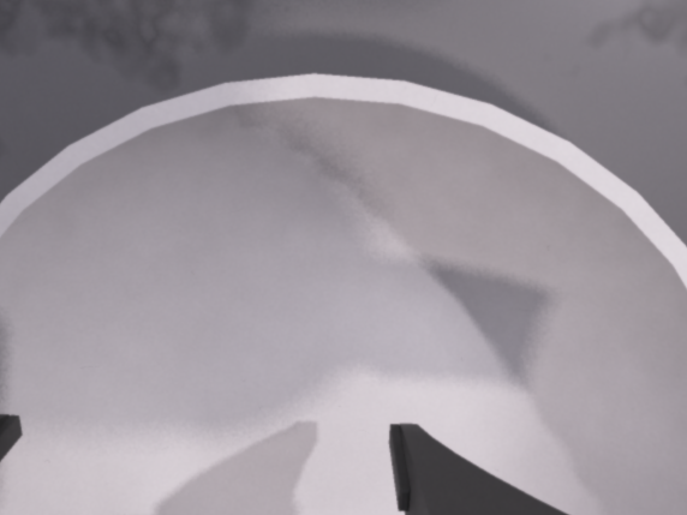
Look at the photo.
<question>Camera-wise, the bowl seen at <323, 316> or pixel <518, 142>, which is closer?</question>
<answer>pixel <518, 142></answer>
<question>What distance separates pixel <388, 395> from the camera (inches)? Number only.</question>
<answer>5.2</answer>
<question>Of pixel <351, 495> and pixel <332, 195>, which sits deeper in the scene?</question>
<answer>pixel <351, 495></answer>
<question>Using depth, how far is the bowl seen at <323, 316> from pixel <297, 396> (inches)? Number only.</question>
<answer>0.8</answer>
